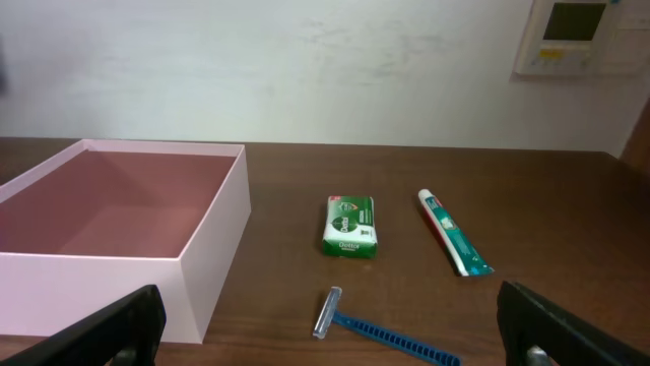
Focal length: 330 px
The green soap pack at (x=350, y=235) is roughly five centimetres across.
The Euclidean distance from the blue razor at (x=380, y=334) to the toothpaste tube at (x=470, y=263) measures thirteen centimetres.
